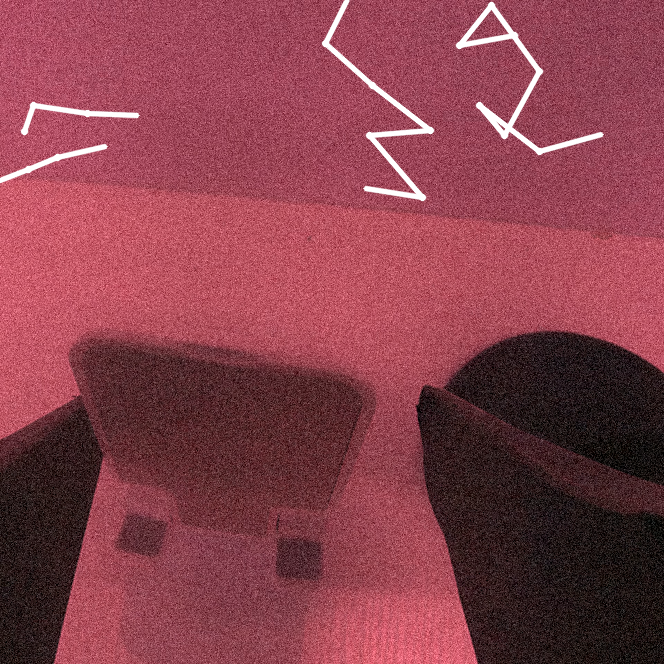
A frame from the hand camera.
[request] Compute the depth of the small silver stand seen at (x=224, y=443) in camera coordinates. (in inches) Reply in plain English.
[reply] It's 5.1 inches away.
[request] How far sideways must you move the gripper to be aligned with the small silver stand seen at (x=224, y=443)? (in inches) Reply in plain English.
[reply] About 0.3 inches left.
